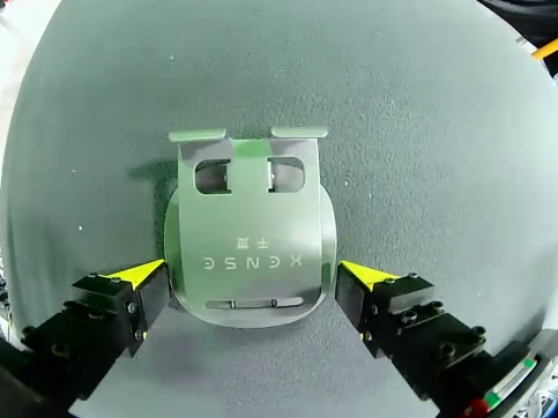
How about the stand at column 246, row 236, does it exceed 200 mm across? nope
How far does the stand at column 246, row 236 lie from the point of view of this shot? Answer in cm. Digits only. 9.5
